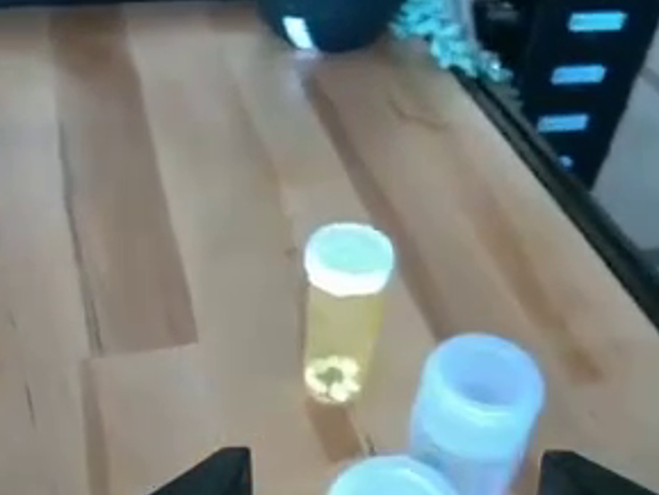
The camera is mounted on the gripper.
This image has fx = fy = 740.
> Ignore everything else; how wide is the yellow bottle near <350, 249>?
The width of the yellow bottle near <350, 249> is 2.3 centimeters.
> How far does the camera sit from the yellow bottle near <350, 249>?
The distance from the camera to the yellow bottle near <350, 249> is 22.4 centimeters.
